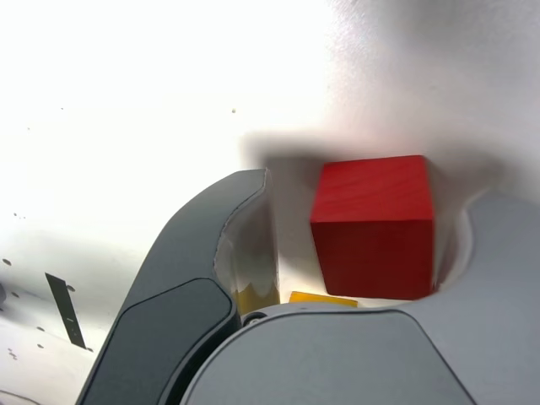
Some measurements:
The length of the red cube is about 5 cm.
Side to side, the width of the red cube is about 4 cm.
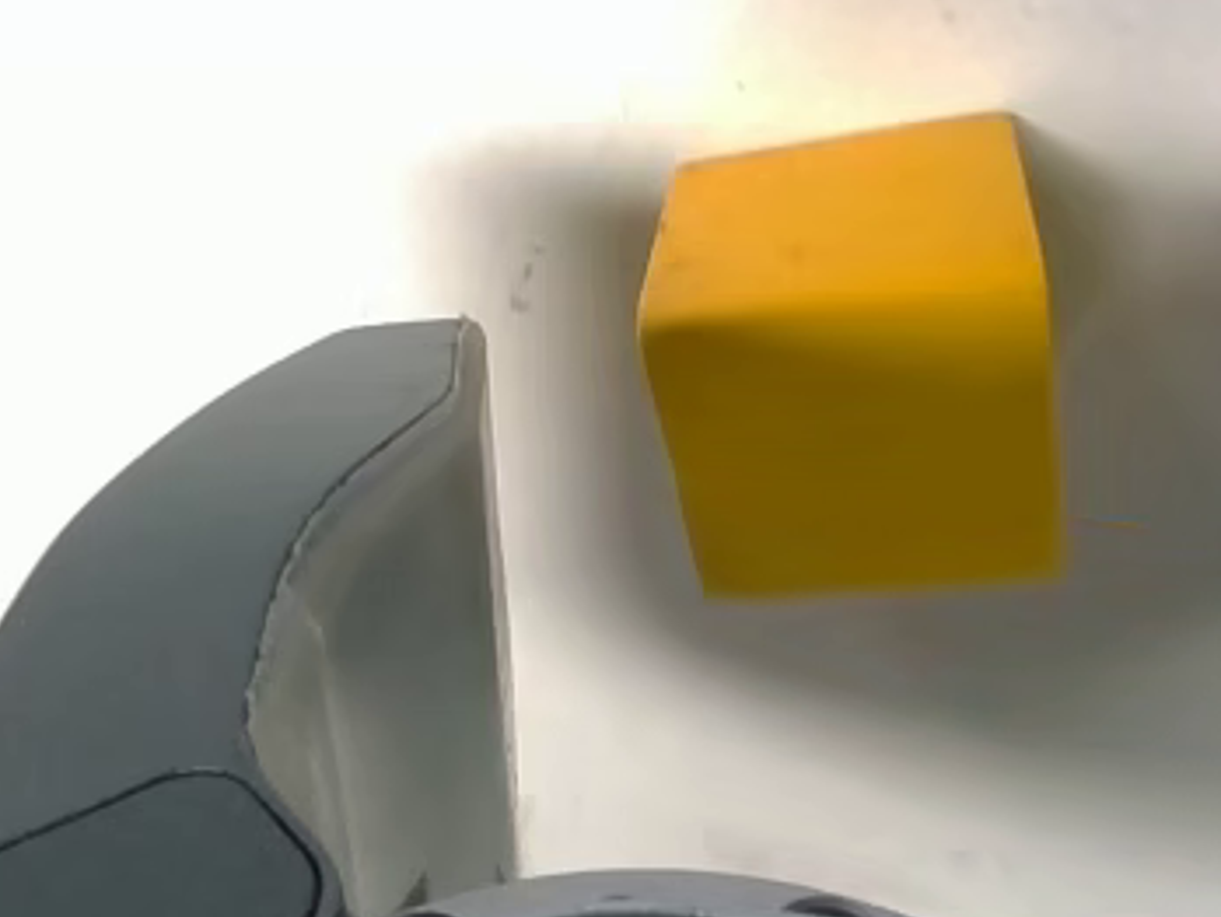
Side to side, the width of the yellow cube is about 4 cm.
